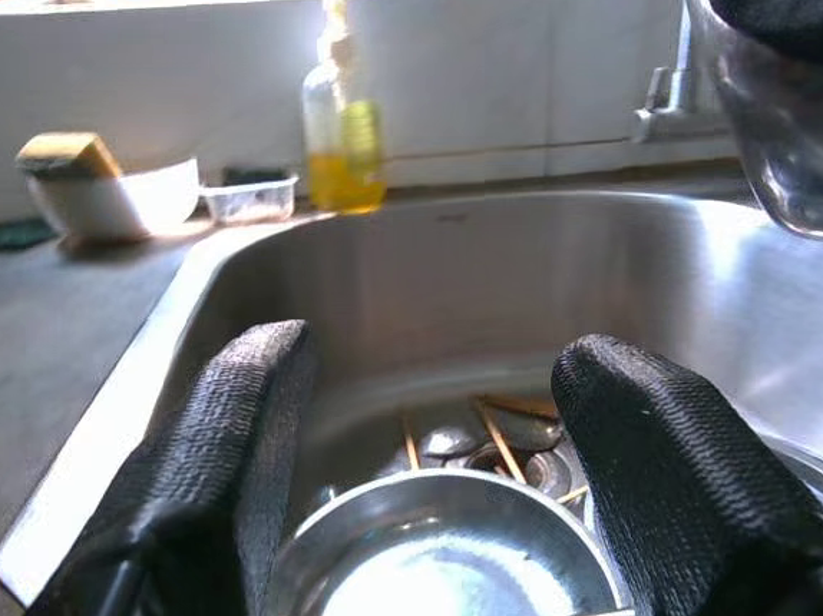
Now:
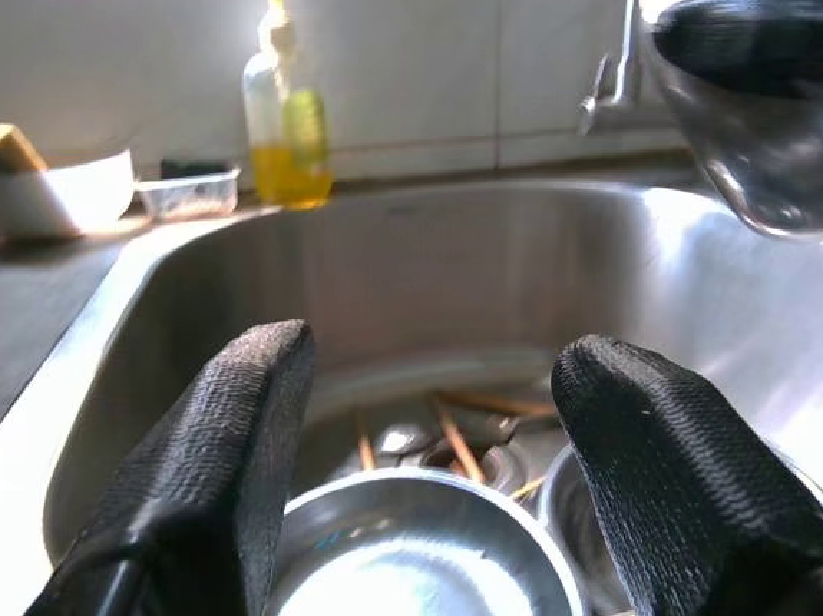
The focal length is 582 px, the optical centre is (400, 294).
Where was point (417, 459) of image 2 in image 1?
[463, 461]
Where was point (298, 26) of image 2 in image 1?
[357, 40]
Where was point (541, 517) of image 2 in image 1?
[586, 522]
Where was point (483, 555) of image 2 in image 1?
[527, 555]
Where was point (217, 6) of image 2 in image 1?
[280, 21]
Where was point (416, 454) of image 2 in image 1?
[462, 457]
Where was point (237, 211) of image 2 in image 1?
[294, 216]
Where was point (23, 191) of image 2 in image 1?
[101, 195]
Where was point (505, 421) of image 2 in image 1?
[551, 427]
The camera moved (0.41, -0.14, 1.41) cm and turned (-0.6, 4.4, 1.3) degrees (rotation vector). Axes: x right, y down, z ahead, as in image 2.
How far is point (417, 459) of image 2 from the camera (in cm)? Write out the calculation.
Match in image 1: (463, 461)
Lens distortion: small
Corrected for the turn = (463, 461) rotated by (0.6, -4.4, -1.3) degrees = (422, 453)
Parallax in y = 453 − 459 = -6 px, too small to triangulate
Depth ≈ 50.7 cm
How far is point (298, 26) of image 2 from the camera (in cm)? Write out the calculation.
Match in image 1: (357, 40)
Lens distortion: small
Corrected for the turn = (357, 40) rotated by (0.6, -4.4, -1.3) degrees = (305, 32)
Parallax in x = 305 − 298 = 7 px, too small to triangulate
Depth ≈ 52.9 cm
